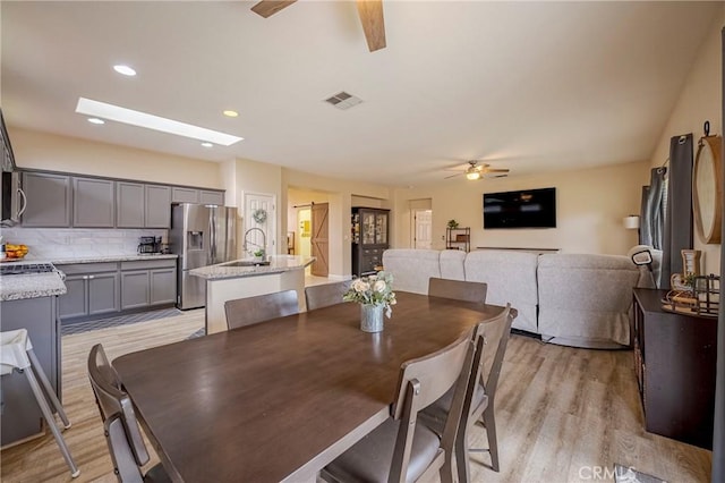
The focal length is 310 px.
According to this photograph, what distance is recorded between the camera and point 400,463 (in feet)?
2.97

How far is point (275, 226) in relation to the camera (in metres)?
6.24

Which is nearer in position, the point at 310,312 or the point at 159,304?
the point at 310,312

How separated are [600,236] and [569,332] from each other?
4.45m

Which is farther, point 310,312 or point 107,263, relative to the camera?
point 107,263

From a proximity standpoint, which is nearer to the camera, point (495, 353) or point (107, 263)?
point (495, 353)

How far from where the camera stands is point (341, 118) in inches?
147

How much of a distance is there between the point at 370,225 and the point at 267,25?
7.14 metres

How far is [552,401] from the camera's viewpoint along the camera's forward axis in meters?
2.32

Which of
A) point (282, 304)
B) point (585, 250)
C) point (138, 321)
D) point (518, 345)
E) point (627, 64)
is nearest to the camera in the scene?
point (282, 304)

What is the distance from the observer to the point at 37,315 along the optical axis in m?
1.98

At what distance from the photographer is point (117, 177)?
4.77m

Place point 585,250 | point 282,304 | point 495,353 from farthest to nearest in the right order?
1. point 585,250
2. point 282,304
3. point 495,353

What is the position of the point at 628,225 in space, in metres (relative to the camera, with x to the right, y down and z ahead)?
(5.02, -0.31, 5.80)

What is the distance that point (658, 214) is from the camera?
14.1 feet

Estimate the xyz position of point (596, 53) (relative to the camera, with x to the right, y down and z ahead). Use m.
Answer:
(1.85, -1.48, 2.43)

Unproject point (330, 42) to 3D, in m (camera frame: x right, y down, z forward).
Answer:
(-0.24, -1.48, 2.29)

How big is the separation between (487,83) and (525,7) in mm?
952

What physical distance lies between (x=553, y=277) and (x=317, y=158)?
422 cm

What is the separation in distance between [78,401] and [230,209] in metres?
3.59

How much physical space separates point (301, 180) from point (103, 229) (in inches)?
144

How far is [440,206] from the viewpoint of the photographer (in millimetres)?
8922

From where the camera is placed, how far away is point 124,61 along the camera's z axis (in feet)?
8.25
